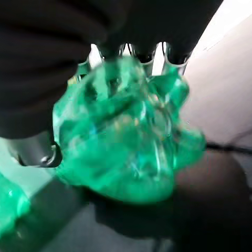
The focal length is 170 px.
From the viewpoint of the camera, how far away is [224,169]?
12.9 centimetres

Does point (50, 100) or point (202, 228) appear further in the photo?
point (202, 228)

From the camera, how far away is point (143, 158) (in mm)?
90

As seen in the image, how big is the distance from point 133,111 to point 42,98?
0.046 metres

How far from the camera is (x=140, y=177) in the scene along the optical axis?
0.092 m

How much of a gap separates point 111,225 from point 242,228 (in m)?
0.086

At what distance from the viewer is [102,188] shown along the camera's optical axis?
95mm

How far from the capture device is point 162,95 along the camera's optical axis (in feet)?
0.358

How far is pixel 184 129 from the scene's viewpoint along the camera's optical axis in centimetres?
10.3

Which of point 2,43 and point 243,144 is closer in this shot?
point 2,43

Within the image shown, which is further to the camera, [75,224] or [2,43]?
[75,224]

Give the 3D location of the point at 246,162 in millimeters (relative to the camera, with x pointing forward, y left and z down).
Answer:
(127, -88, 27)

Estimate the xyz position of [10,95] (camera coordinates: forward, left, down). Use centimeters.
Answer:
(5.3, 3.8, -1.0)

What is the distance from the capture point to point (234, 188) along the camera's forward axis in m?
0.117

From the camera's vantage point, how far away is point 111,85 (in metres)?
0.102

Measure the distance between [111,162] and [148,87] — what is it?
0.158ft

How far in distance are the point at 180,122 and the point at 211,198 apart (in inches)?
2.33
